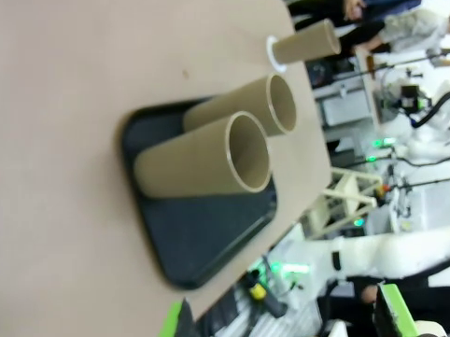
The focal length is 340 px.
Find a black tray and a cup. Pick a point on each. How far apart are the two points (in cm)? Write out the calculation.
Black tray: pixel (197, 233), depth ≈ 49.9 cm
Cup: pixel (222, 157), depth ≈ 32.7 cm
Difference in the image plane ≈ 11.9 cm
Depth difference = 49.9 − 32.7 = 17.2 cm
Straight-line distance = √(difference in the image plane² + depth difference²) = √(11.9² + 17.2²) = 20.9 cm
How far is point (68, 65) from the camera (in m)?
0.35
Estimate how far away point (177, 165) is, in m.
0.36
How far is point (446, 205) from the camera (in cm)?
262.8
